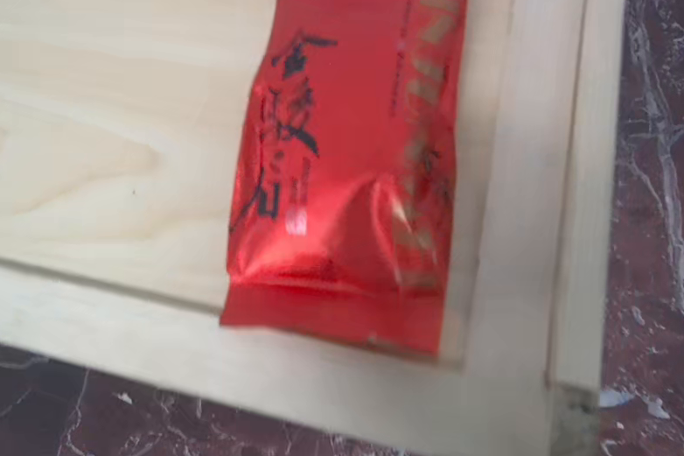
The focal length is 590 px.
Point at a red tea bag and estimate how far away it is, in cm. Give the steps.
Location: (339, 251)
Edges: (244, 129), (454, 149)
Apparent span = √((454 - 244)² + (149 - 129)²) = 211 px
True span ≈ 5.4 cm
Depth = focal length × true span / apparent span = 590 × 5.4 / 211 = 15.1 cm
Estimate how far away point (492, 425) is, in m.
0.136
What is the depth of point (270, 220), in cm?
14.6
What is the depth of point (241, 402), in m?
0.149
